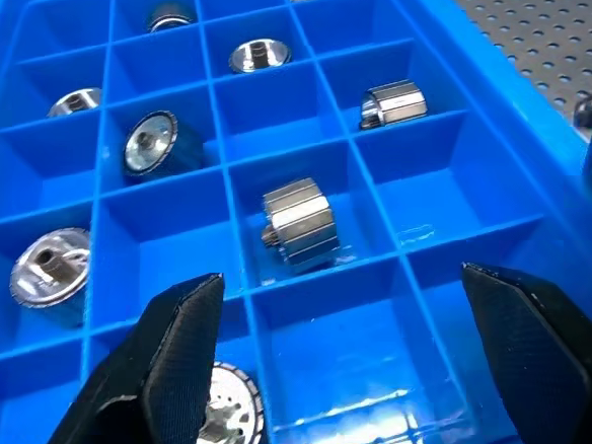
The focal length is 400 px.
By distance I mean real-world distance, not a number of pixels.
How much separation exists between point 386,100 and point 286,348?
11.0cm

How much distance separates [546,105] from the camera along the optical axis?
133 millimetres

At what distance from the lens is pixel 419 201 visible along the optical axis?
17.9cm

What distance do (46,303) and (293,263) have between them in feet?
0.303

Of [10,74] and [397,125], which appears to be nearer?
[397,125]

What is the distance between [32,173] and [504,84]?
8.50 inches

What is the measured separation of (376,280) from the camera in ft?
0.468

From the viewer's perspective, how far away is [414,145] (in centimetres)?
17.0

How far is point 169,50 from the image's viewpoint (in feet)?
0.747

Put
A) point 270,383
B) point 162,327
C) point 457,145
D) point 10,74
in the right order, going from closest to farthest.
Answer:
1. point 162,327
2. point 270,383
3. point 457,145
4. point 10,74

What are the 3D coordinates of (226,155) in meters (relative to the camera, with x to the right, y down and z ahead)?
(-0.029, -0.028, 0.169)

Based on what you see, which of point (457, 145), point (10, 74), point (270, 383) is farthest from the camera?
point (10, 74)

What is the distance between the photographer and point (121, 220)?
0.169m

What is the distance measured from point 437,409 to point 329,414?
1.42 inches

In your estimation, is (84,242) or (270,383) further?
(84,242)

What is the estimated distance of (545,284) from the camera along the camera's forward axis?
80 mm

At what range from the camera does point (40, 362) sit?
133 mm

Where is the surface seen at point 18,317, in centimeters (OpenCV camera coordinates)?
(-11.4, 4.0, 16.4)

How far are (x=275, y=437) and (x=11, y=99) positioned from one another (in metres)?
0.201

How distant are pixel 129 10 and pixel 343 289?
0.228 metres

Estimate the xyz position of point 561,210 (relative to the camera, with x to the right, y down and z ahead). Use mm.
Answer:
(82, -4, 120)

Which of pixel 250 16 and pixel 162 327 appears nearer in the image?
pixel 162 327

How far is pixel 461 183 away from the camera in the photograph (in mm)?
177
